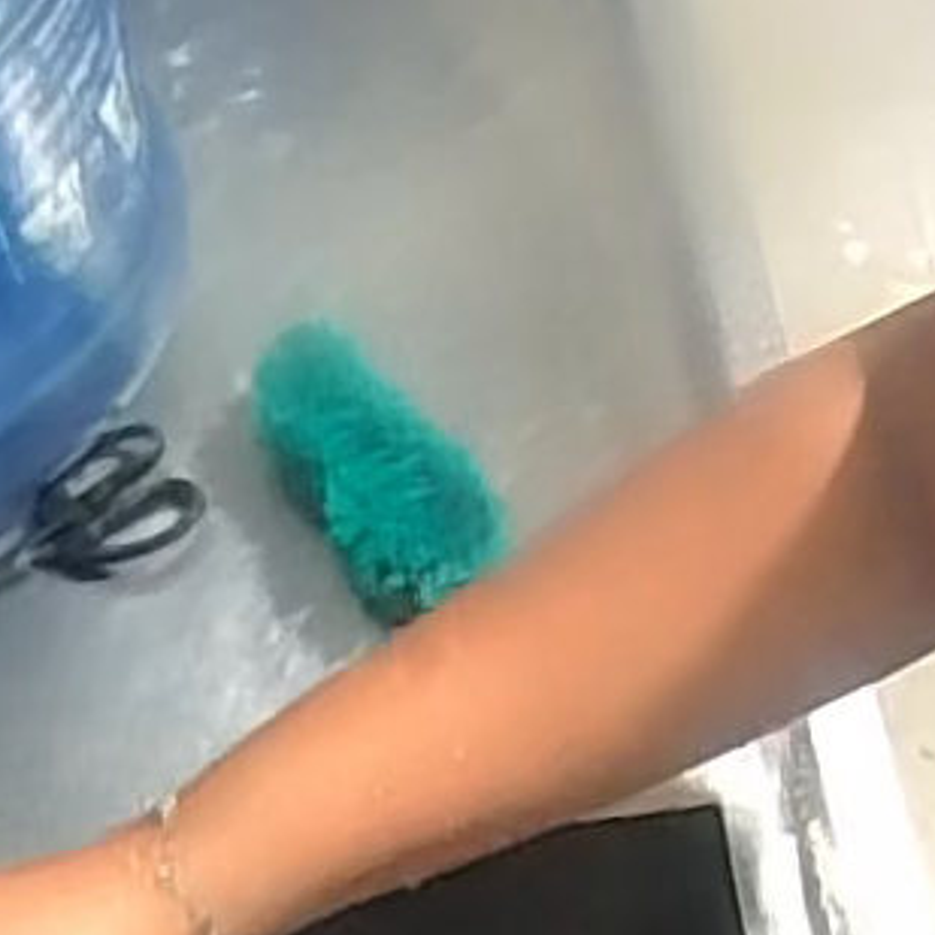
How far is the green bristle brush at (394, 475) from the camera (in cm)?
61.5
